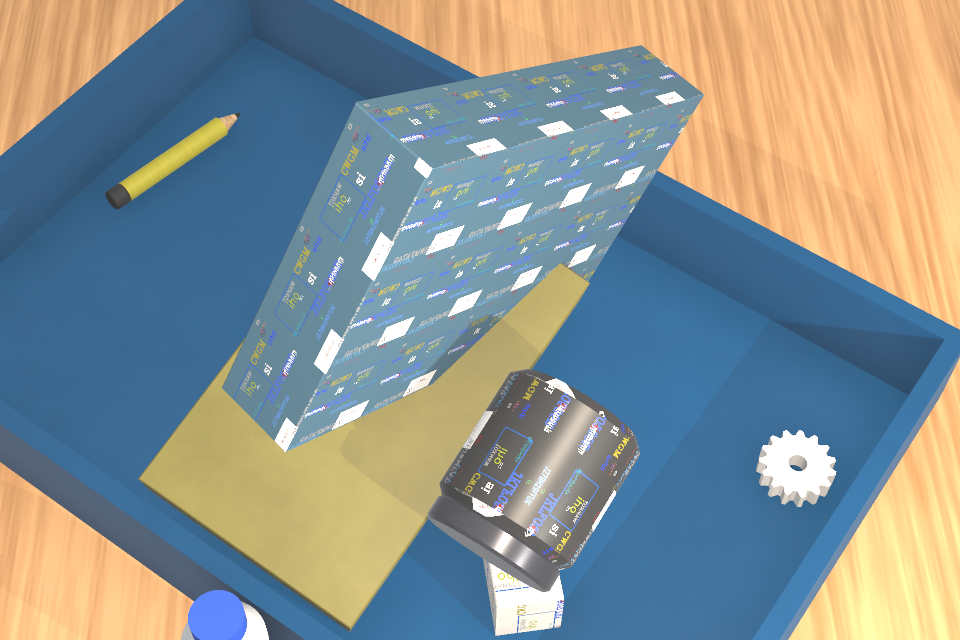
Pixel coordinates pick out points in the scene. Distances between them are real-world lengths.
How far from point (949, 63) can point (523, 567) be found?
1.994 feet

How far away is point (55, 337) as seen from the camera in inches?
39.91

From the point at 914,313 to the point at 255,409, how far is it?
0.43 meters

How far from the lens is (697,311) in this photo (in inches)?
40.60

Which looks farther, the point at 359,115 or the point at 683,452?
the point at 683,452

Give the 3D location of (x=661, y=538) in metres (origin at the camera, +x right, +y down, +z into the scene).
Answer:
(0.114, 0.137, 0.933)

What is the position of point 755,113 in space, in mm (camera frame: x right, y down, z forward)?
(211, -158, 1140)

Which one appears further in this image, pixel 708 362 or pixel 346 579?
pixel 708 362

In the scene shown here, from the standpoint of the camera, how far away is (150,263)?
105.0cm

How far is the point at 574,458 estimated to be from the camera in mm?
809

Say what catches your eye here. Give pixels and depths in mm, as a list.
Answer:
- jar [534,477]: 804 mm
- gear [791,479]: 942 mm

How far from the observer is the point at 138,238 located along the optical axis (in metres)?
1.06

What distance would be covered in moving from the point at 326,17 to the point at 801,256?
0.39 metres

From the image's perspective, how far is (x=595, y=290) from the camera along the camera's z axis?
1040 mm

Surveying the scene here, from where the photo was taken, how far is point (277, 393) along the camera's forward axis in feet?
2.55

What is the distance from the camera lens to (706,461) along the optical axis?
964mm

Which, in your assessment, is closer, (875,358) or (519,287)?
(519,287)

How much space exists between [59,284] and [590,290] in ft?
1.22
